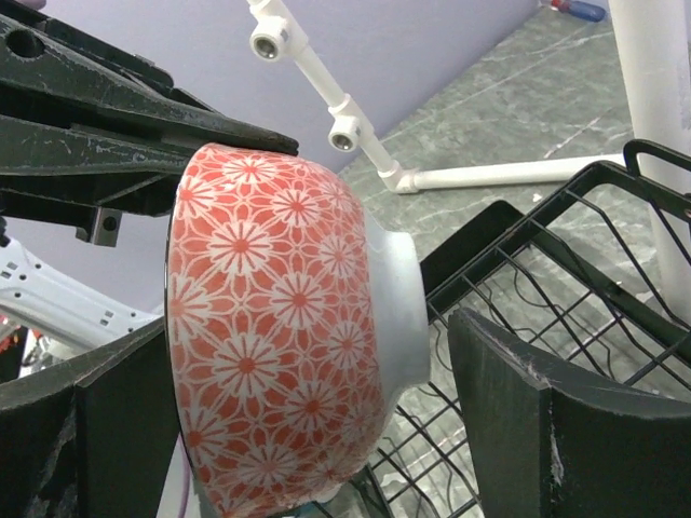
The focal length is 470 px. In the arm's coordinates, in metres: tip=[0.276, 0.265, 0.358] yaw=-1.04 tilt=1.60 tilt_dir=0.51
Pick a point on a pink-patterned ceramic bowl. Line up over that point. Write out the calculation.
Pink-patterned ceramic bowl: at (298, 312)
Going straight down, the gripper lands at: (325, 315)
Gap right in the picture ≈ 0.016 m (as if seen from straight overhead; perspective puts the point's pixel left of the landing spot)
Gap up in the picture ≈ -0.026 m
Picture right, in the arm's axes = (cos(yaw), sin(yaw)) = (cos(-1.04), sin(-1.04)) = (0.506, -0.862)
Picture up, in the arm's axes = (-sin(yaw), cos(yaw)) = (0.862, 0.506)
Move = gap right × picture right + gap up × picture up = 0.016 × (0.506, -0.862) + (-0.026) × (0.862, 0.506) = (-0.014, -0.027) m
New position = tip + move = (0.276, 0.265) + (-0.014, -0.027) = (0.262, 0.238) m
Length of the move = √((-0.014)² + (-0.027)²) = 0.030 m
Lined up before the move (within 0.02 m)? 0.030 ≥ 0.02, so no
